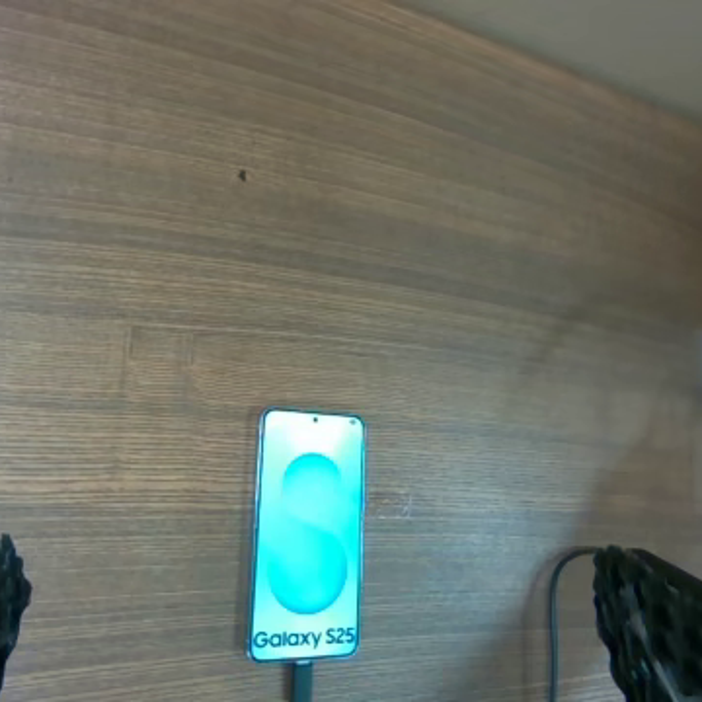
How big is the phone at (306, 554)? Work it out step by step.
Real size ≈ 14.2 cm
Endpoints: (303, 657), (311, 412)
Size in pixels = √((311 − 303)² + (657 − 412)²) = 245 px
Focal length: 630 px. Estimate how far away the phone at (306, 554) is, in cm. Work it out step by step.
Depth = focal length × real size / size in pixels = 630 × 14.2 / 245 = 36.5 cm
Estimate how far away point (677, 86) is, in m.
0.586
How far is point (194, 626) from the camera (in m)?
0.350
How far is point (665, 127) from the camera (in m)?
0.606
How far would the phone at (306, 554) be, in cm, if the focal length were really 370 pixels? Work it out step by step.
Depth = focal length × real size / size in pixels = 370 × 14.2 / 245 = 21.4 cm
